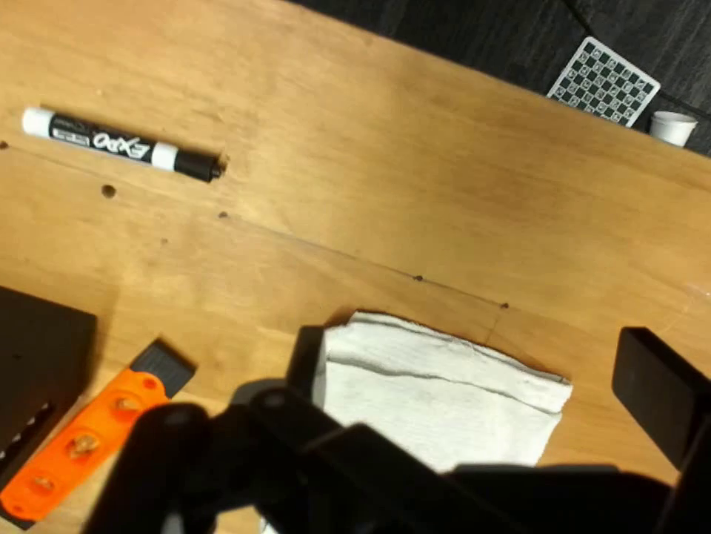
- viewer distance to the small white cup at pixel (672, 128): 1.24m
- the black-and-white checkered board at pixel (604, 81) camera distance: 1.24m
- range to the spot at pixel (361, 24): 1.20m
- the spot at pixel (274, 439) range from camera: 0.10m
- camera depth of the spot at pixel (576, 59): 1.23m
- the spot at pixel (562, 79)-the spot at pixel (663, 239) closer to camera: the spot at pixel (663, 239)
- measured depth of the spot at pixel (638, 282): 0.39m
